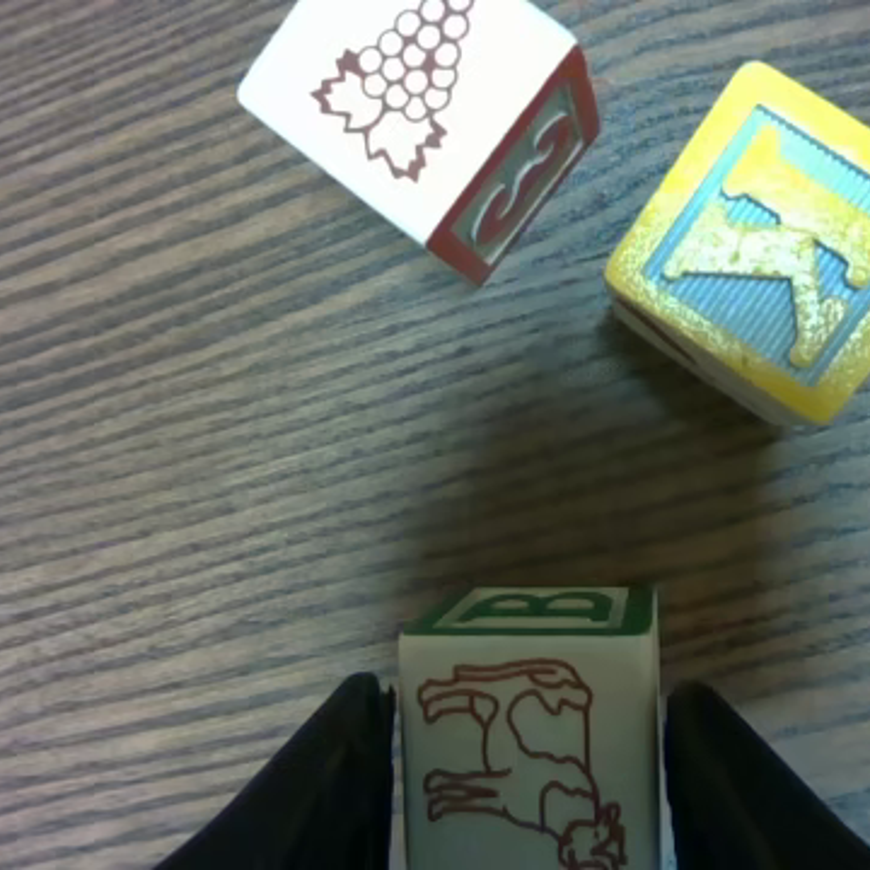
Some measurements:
Is the list [the yellow block near column 791, row 245, the cow-picture cube near column 528, row 660] already sorted by image x from smallest to largest, with x growing rightward?
No
If the photo were cut vertically halfway between the yellow block near column 791, row 245 and the cow-picture cube near column 528, row 660, would the cow-picture cube near column 528, row 660 be on the right or left piece?
Left
